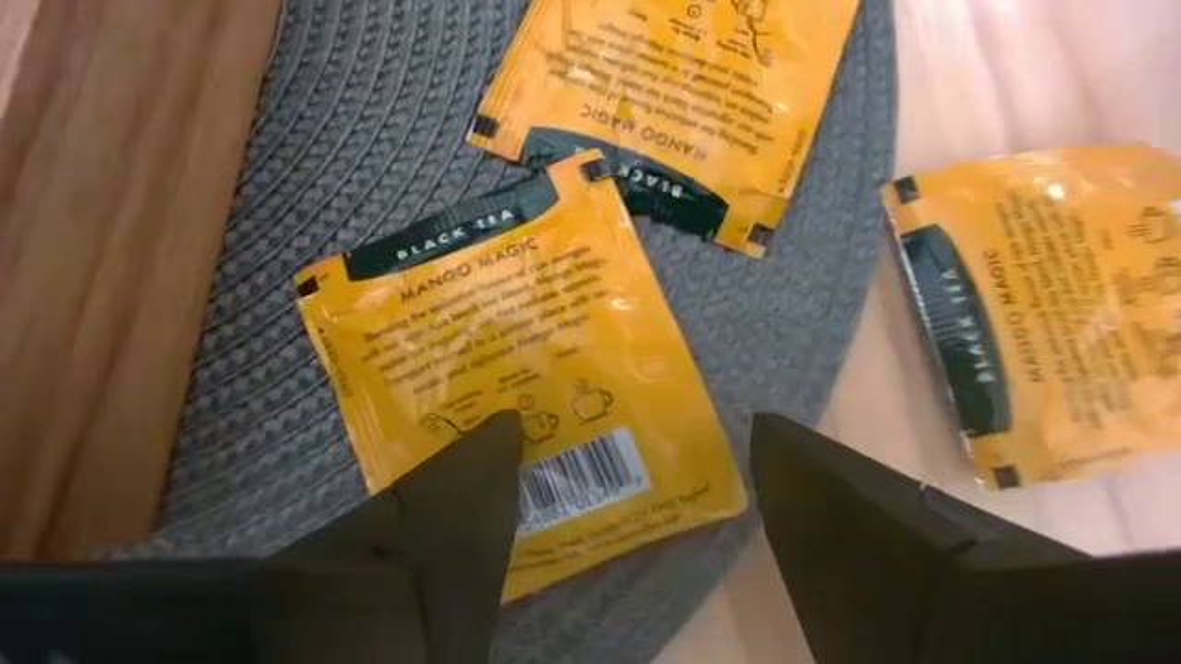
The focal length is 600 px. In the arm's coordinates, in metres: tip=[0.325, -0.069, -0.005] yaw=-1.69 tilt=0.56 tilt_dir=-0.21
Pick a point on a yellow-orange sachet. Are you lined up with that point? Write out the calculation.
Yellow-orange sachet: at (497, 386)
Spot straight below the gripper: (643, 437)
Error right in the picture ≈ -0.026 m
Error up in the picture ≈ 0.009 m
Picture right, in the arm's axes = (cos(yaw), sin(yaw)) = (cos(-1.69), sin(-1.69)) = (-0.119, -0.993)
Picture up, in the arm's axes = (-sin(yaw), cos(yaw)) = (0.993, -0.119)
Move = error right * picture right + error up * picture up = -0.026 * (-0.119, -0.993) + 0.009 * (0.993, -0.119) = (0.012, 0.025) m
Goal = tip + move = (0.325, -0.069) + (0.012, 0.025) = (0.337, -0.044) m
Length of the move = sqrt(0.012^2 + 0.025^2) = 0.028 m
Lined up (within 0.02 m)? 0.028 >= 0.02, so no
